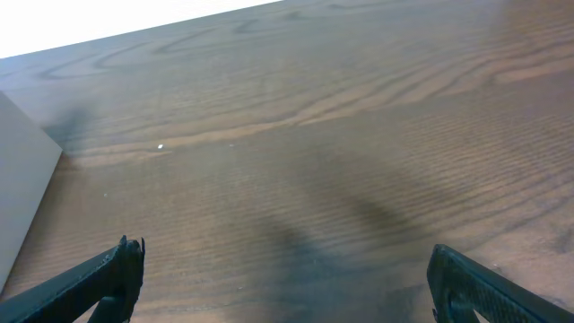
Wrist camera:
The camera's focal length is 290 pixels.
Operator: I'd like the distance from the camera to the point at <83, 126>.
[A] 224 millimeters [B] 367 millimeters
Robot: [B] 367 millimeters
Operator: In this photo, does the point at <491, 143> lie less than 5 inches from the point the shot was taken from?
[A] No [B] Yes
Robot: [A] No
